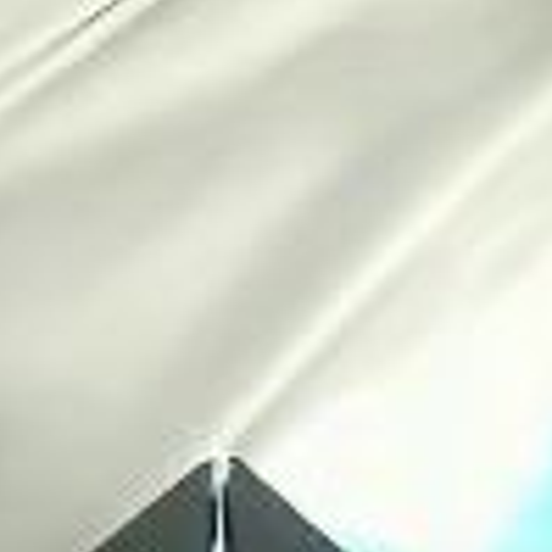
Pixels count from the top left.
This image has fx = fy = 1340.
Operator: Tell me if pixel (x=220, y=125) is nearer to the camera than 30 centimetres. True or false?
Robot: true
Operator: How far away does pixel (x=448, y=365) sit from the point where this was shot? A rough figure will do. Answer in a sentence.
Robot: I'd say 30 centimetres.
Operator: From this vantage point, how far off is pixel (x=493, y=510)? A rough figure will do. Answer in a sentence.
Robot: That's 32 centimetres.
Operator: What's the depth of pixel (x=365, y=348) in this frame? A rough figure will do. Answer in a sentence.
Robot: The camera is 29 centimetres from pixel (x=365, y=348).
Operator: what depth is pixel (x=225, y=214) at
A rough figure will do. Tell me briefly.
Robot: Estimated at 26 centimetres.
